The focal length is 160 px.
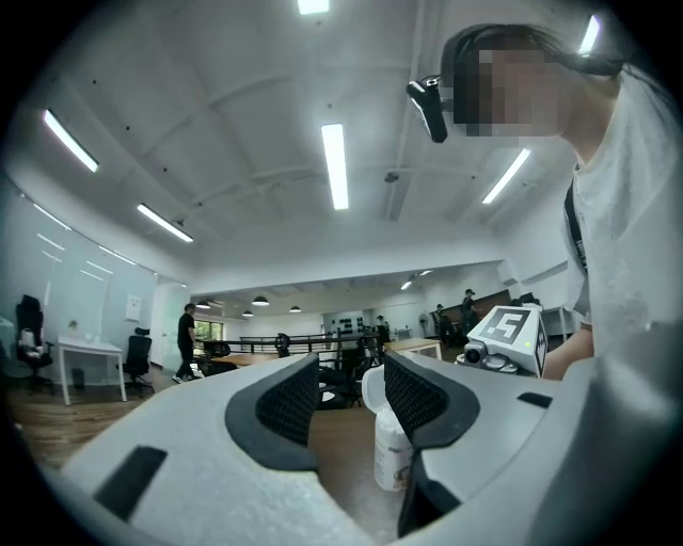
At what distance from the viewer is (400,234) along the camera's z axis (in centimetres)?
342.8

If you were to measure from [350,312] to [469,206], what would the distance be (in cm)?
414.3

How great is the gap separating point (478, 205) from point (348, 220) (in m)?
3.36

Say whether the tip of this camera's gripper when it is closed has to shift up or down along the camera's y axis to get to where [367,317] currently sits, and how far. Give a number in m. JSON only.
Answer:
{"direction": "down", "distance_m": 1.250}

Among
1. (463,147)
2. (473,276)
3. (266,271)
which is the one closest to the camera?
(463,147)

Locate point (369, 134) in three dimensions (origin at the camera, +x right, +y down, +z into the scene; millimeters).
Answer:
(315, -1958, 1866)

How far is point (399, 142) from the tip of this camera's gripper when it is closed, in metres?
2.62

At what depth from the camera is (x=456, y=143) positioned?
191.1 cm

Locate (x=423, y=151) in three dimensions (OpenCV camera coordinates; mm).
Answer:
(1124, -1803, 1942)

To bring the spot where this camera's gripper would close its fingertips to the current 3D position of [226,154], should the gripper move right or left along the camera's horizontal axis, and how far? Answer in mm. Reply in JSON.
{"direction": "left", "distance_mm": 1762}

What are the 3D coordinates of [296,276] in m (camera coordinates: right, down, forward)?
(-1.024, 0.078, 3.141)

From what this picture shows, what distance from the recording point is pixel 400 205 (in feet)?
9.72

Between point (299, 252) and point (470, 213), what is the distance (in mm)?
4426

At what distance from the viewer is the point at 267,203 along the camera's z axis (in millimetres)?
2957

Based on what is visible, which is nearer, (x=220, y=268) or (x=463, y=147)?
(x=463, y=147)

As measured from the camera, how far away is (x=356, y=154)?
215.7cm

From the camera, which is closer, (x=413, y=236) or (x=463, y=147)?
(x=463, y=147)

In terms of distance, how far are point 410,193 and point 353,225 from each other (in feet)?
4.51

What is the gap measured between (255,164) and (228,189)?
0.78 metres

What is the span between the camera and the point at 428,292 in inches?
184.88

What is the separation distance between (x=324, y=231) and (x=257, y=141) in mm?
2112

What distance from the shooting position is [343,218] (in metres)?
3.54

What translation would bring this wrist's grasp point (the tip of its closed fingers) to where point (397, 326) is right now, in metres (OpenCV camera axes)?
(1.465, 1.542, 4.404)

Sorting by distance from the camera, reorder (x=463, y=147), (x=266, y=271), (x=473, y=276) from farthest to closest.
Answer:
(x=473, y=276)
(x=266, y=271)
(x=463, y=147)

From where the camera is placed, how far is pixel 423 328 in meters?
4.46

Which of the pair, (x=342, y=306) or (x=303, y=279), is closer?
(x=303, y=279)

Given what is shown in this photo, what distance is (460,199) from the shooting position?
315.0cm
